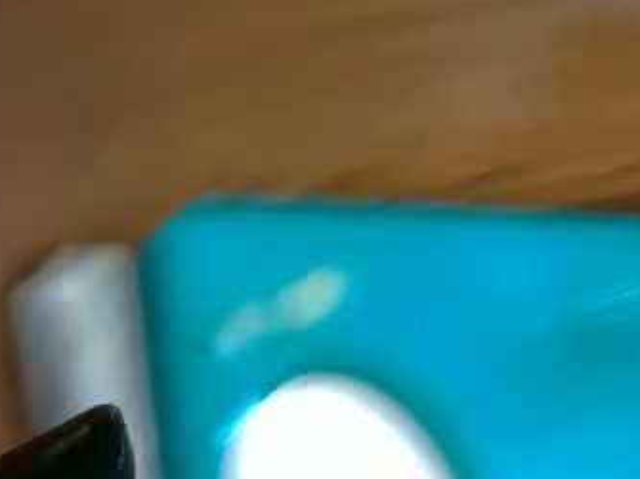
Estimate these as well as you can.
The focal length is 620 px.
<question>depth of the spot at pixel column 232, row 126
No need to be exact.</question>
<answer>43 centimetres</answer>
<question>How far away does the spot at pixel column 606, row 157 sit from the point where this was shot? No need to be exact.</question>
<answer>28 centimetres</answer>
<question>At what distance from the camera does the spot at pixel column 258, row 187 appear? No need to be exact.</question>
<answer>43 centimetres</answer>
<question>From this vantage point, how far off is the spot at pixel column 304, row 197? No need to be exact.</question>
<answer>40 centimetres</answer>
